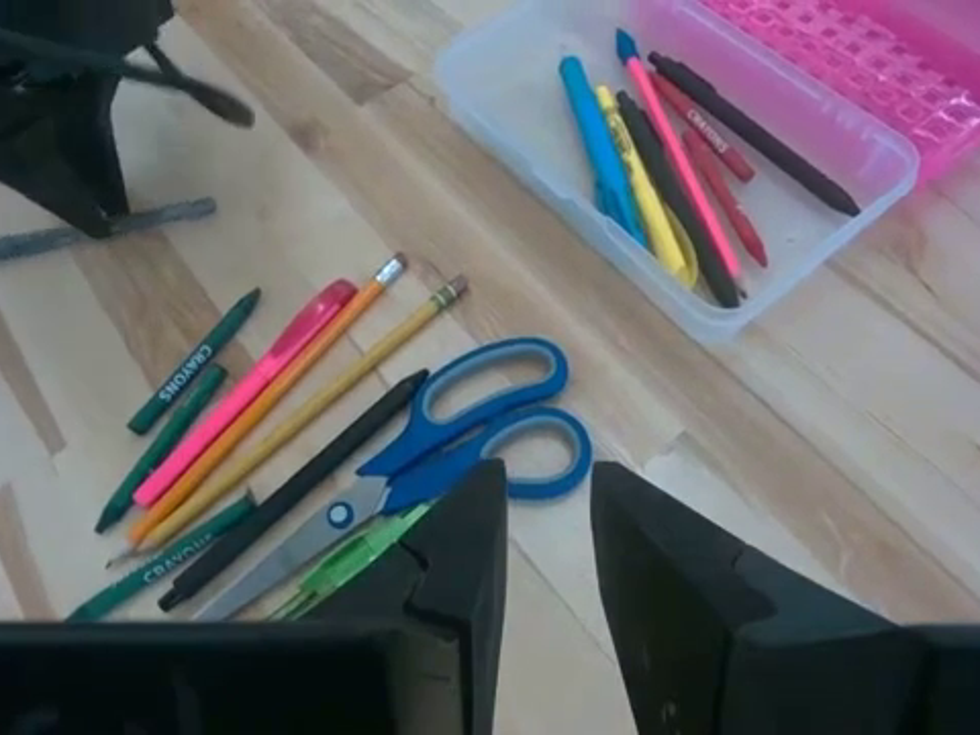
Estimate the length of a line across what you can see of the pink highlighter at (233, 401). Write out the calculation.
True size ≈ 13.5 cm
Opposite edges: (137, 502), (347, 282)
Size in the image = √((347 − 137)² + (502 − 282)²) = 304 px
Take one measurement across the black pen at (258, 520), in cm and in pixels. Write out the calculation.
True size ≈ 14.6 cm
Opposite edges: (162, 607), (427, 370)
Size in the image = √((427 − 162)² + (607 − 370)²) = 356 px
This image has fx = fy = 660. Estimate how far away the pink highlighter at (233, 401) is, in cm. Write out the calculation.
Distance from the camera = focal length × true size ÷ size in the image = 660 × 13.5 ÷ 304 = 29.3 cm
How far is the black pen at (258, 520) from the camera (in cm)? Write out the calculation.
Distance from the camera = focal length × true size ÷ size in the image = 660 × 14.6 ÷ 356 = 27.1 cm
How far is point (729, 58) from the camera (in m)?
0.34
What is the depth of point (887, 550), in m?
0.26
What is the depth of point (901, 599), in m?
0.25
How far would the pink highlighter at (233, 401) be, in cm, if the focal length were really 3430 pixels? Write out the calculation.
Distance from the camera = focal length × true size ÷ size in the image = 3430 × 13.5 ÷ 304 = 152.3 cm
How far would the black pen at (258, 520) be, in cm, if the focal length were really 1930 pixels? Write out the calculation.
Distance from the camera = focal length × true size ÷ size in the image = 1930 × 14.6 ÷ 356 = 79.2 cm
